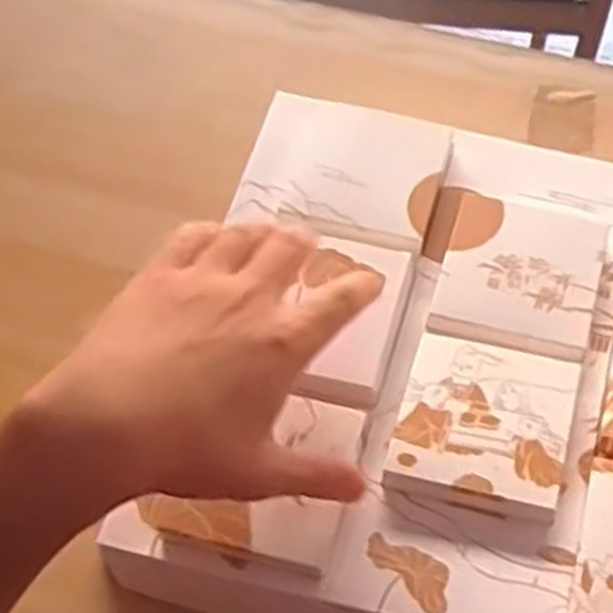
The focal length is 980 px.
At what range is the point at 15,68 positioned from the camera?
677mm

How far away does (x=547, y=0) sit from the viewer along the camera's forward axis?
123.1 centimetres

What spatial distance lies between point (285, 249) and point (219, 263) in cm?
3.2

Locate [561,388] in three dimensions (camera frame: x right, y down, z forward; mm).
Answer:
(131, 42, 498)

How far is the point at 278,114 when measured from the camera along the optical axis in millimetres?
613

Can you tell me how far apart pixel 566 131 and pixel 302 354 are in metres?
0.32

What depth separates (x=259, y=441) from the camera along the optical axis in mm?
417

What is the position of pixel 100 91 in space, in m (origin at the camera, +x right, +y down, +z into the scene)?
(-0.139, -0.146, 0.681)

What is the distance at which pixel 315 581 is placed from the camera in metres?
0.46

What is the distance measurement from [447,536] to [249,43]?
38.7 centimetres

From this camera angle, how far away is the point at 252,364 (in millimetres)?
411

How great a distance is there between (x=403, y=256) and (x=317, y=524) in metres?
0.16

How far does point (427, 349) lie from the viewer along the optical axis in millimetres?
520

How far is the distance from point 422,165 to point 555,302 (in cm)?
12.0

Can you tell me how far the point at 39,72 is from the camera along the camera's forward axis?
0.68 meters

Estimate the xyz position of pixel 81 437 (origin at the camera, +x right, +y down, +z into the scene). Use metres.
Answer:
(-0.085, 0.050, 0.372)

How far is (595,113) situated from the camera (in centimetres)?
66.1

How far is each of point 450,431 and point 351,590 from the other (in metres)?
0.09
